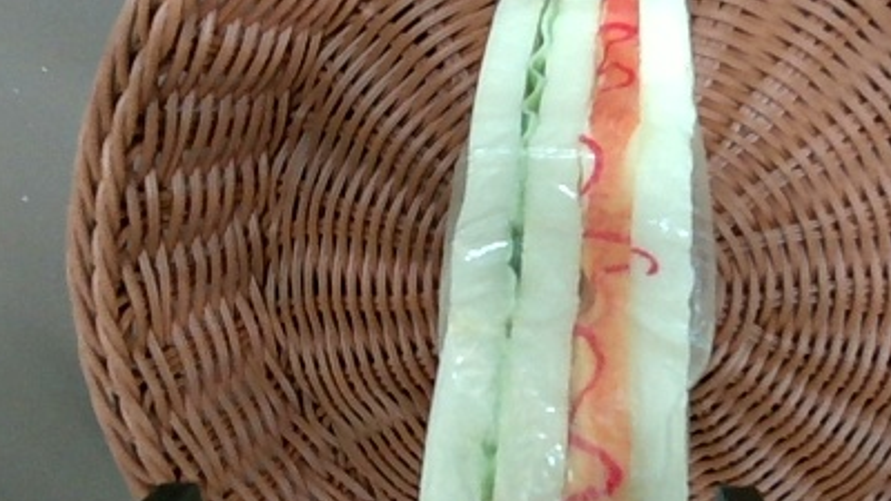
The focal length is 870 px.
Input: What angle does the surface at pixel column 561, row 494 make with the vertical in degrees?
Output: approx. 58 deg
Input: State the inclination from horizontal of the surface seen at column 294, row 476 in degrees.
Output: approx. 62 deg
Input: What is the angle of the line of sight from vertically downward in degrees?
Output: approx. 19 deg
